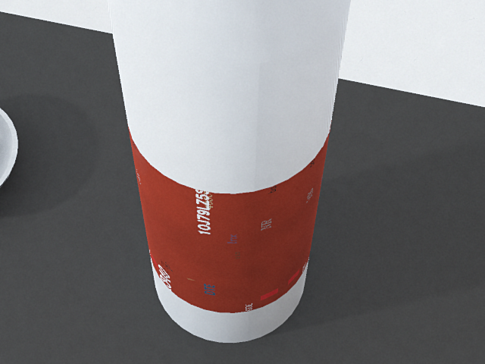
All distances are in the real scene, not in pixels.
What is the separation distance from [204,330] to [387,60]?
1.228 meters

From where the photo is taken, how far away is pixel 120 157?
537 millimetres

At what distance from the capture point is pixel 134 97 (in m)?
0.317

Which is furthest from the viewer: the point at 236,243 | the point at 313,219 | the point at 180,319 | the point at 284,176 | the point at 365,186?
the point at 365,186

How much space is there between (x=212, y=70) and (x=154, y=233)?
0.145m

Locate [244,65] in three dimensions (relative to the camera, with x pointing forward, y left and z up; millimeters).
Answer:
(275, -1, 38)

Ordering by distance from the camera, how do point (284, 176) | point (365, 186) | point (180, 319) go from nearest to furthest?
1. point (284, 176)
2. point (180, 319)
3. point (365, 186)

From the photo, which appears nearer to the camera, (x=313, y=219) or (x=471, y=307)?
(x=313, y=219)

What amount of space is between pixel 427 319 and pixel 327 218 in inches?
3.33

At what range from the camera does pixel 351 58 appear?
161.2 cm

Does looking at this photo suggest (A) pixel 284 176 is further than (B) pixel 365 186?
No

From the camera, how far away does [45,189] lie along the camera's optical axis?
1.716 ft

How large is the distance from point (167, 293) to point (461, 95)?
1220 millimetres

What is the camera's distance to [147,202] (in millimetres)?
384

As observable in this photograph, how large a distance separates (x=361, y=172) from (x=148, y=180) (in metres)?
0.206

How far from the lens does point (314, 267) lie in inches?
19.52

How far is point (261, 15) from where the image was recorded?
0.268m

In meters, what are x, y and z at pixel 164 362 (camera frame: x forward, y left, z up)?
(0.463, 0.043, -0.099)

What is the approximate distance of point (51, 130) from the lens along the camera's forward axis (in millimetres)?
548

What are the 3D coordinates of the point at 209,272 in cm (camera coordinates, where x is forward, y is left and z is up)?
(40.0, 1.6, -4.3)

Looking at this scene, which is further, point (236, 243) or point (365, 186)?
point (365, 186)

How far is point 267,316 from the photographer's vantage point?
0.452 meters

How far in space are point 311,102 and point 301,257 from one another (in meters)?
0.135
